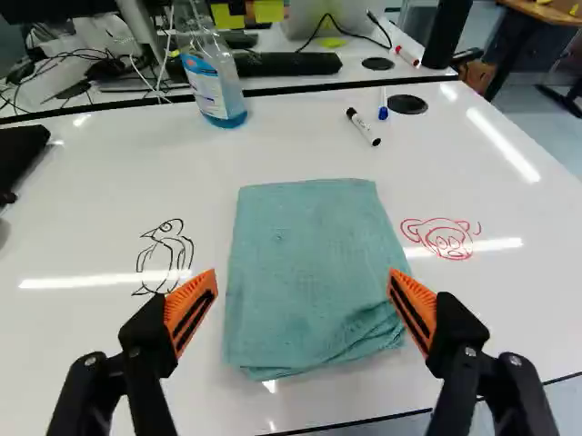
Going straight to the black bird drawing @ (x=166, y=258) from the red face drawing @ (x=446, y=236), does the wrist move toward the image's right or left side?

left

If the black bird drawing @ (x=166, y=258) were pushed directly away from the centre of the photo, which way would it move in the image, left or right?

left

